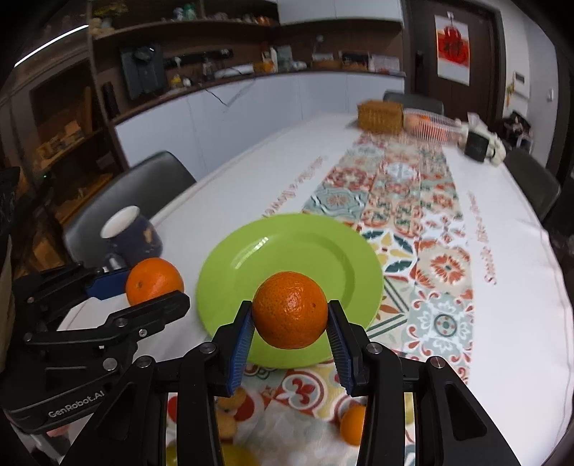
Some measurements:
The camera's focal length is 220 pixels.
I'd like the distance from the camera to the small orange located at (x=353, y=424). I need it in inches. Tell me briefly. -> Estimated at 5.0 inches.
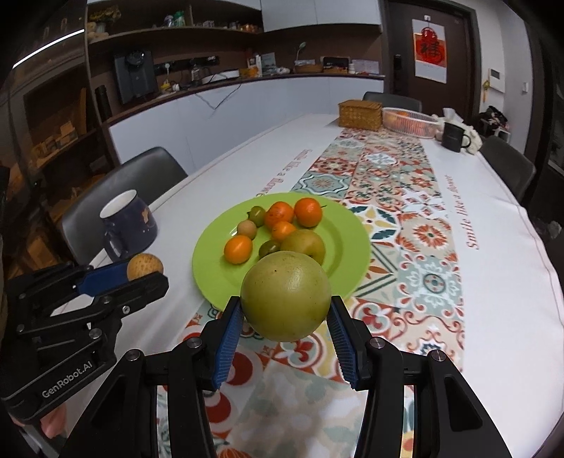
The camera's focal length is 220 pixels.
I'd like the distance from the camera to the large green pear-like fruit located at (x=286, y=296). I need it in inches. Tell me briefly. -> Estimated at 3.8 inches.
